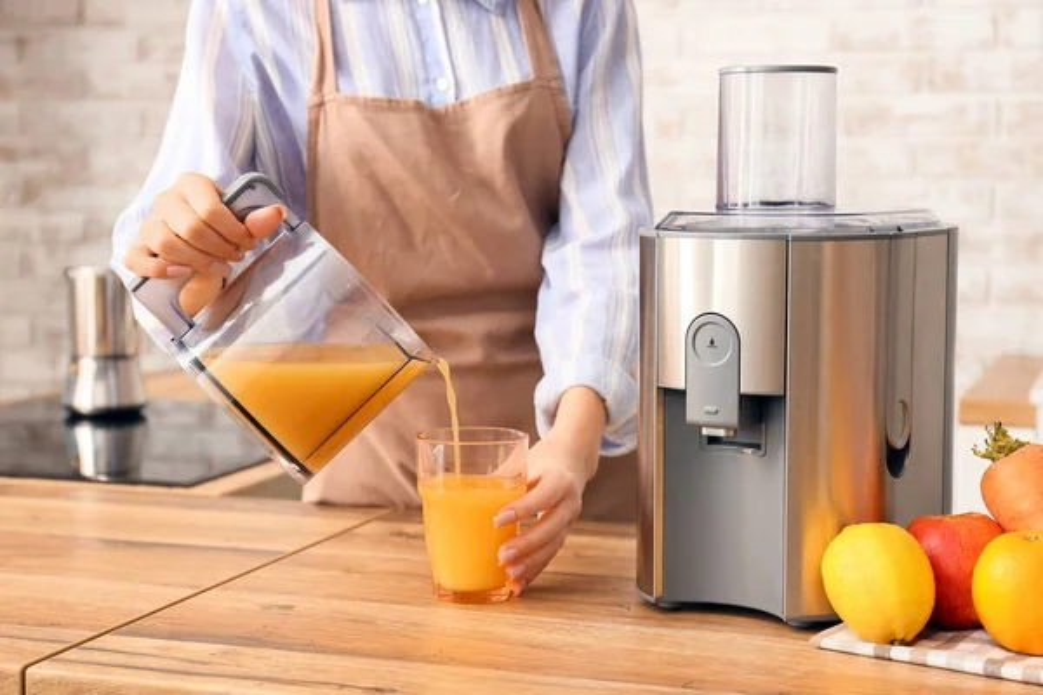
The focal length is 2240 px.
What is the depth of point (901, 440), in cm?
157.5
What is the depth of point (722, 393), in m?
1.55
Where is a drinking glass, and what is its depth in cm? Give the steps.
Pixel: (470, 508)
Endpoints: (465, 602), (473, 428)
Size in pixels = sqrt((473 - 465)^2 + (602 - 428)^2) = 174 px
Real size ≈ 12.5 cm
Depth = focal length * real size / size in pixels = 2240 * 12.5 / 174 = 160.9 cm
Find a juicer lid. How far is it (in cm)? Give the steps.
Pixel: (800, 225)
Endpoints: (647, 231), (949, 225)
Size in pixels = sqrt((949 - 647)^2 + (231 - 225)^2) = 302 px
Real size ≈ 21.2 cm
Depth = focal length * real size / size in pixels = 2240 * 21.2 / 302 = 157.2 cm
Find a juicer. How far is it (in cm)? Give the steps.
Pixel: (784, 364)
Endpoints: (758, 608), (816, 66)
Size in pixels = sqrt((816 - 758)^2 + (608 - 66)^2) = 545 px
Real size ≈ 37.9 cm
Depth = focal length * real size / size in pixels = 2240 * 37.9 / 545 = 155.8 cm
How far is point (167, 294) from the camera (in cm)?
162.9
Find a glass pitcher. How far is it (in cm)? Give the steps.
Pixel: (291, 341)
Endpoints: (225, 202), (371, 421)
Size in pixels = sqrt((371 - 225)^2 + (421 - 202)^2) = 263 px
Real size ≈ 19.0 cm
Depth = focal length * real size / size in pixels = 2240 * 19.0 / 263 = 161.8 cm
